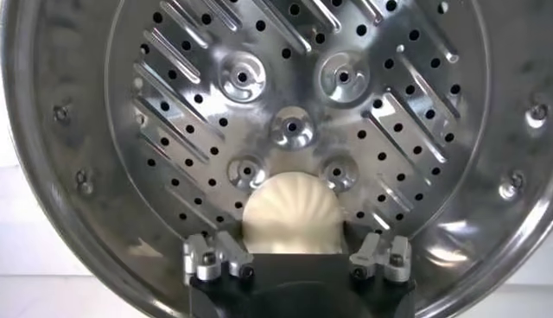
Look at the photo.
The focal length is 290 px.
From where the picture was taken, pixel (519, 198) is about 17 cm away.
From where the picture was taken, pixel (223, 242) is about 17 cm away.
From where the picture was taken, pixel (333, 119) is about 22 cm away.
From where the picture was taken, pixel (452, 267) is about 20 cm away.
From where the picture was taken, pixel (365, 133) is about 23 cm away.
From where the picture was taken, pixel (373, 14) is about 19 cm away.
